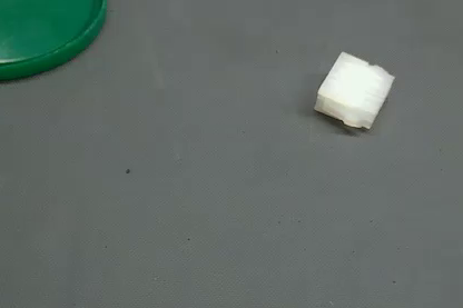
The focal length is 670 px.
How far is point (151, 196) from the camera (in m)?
0.245
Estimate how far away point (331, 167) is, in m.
0.259
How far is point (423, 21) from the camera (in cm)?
30.6
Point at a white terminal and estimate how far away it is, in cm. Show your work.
Position in the image: (354, 89)
Endpoints: (326, 77), (381, 105)
Apparent size = √((381 − 326)² + (105 − 77)²) = 62 px
Physical size ≈ 2.5 cm
Depth = focal length × physical size ÷ apparent size = 670 × 2.5 ÷ 62 = 27.0 cm
